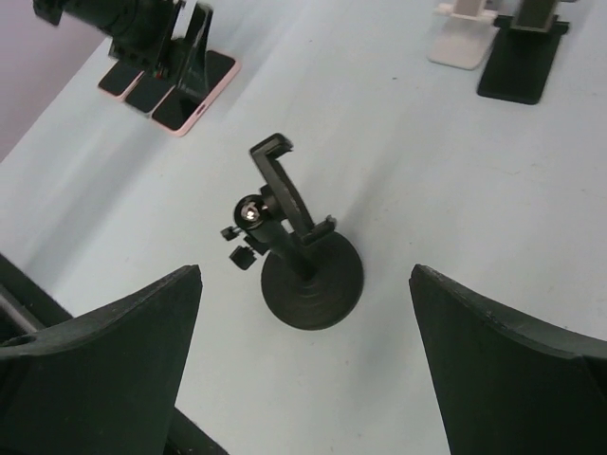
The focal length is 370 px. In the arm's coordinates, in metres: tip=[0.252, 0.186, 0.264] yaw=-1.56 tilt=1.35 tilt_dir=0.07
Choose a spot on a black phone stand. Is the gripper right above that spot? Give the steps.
Black phone stand: at (519, 65)
Going straight down, the gripper lands at: (375, 352)
Offset right in the image ≈ 0.197 m
Offset up in the image ≈ 0.311 m
Image right, in the arm's axes = (cos(yaw), sin(yaw)) = (cos(-1.56), sin(-1.56)) = (0.011, -1.000)
Image up, in the arm's axes = (-sin(yaw), cos(yaw)) = (1.000, 0.011)
Move = offset right × image right + offset up × image up = 0.197 × (0.011, -1.000) + 0.311 × (1.000, 0.011) = (0.313, -0.194) m
Goal = tip + move = (0.252, 0.186) + (0.313, -0.194) = (0.565, -0.008) m
Distance to move = √(0.313² + (-0.194)²) = 0.368 m
Lined up (within 0.02 m)? 0.368 ≥ 0.02, so no
